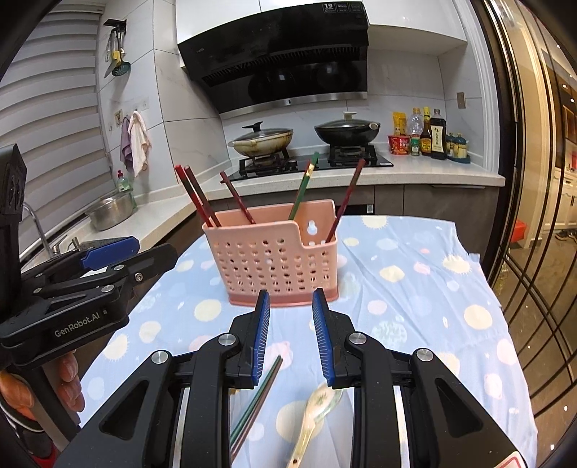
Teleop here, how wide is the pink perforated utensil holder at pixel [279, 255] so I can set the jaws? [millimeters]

about 176 mm

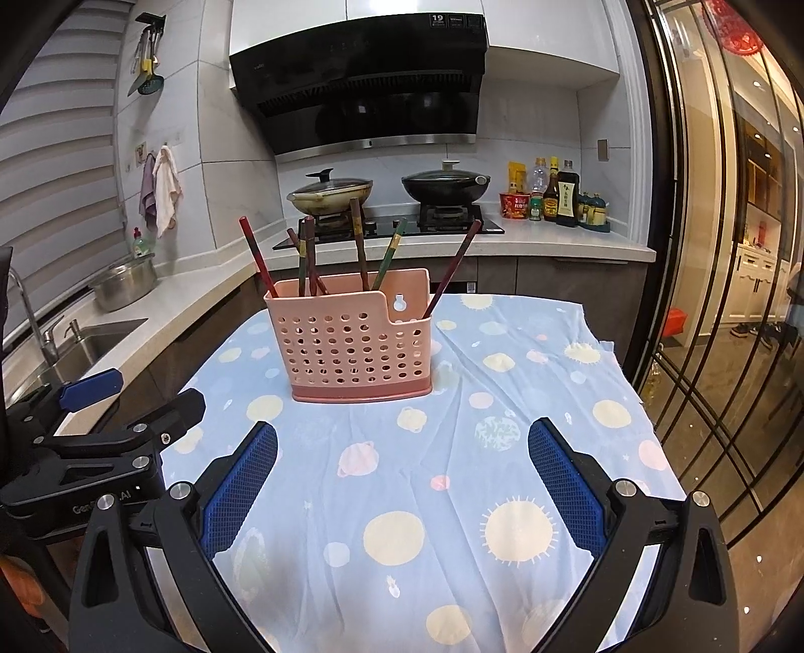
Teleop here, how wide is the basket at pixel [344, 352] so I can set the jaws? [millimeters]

about 178 mm

